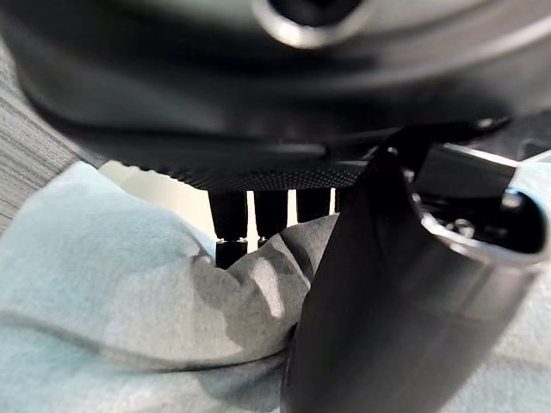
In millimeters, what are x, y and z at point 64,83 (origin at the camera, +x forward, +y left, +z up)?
(51, 44, 26)

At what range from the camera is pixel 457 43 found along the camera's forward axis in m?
0.04

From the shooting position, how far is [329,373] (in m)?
0.09

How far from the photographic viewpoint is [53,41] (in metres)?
0.04

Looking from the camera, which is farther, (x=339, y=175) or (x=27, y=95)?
(x=339, y=175)

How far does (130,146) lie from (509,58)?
0.08 metres

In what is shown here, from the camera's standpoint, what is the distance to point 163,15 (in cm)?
3.9

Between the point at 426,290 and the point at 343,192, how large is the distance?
5.3cm

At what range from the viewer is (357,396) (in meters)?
0.08

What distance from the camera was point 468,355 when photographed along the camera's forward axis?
0.07 metres

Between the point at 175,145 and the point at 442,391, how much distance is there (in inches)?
3.79

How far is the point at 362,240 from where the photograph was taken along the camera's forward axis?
70 mm

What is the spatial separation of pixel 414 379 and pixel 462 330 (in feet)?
0.07

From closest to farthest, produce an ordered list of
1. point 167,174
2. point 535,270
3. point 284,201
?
point 535,270 < point 167,174 < point 284,201

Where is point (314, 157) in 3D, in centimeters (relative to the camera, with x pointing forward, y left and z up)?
(6.9, -0.7, 1.6)

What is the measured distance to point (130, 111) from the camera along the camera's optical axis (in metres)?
0.06

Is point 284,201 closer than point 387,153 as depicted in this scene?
No
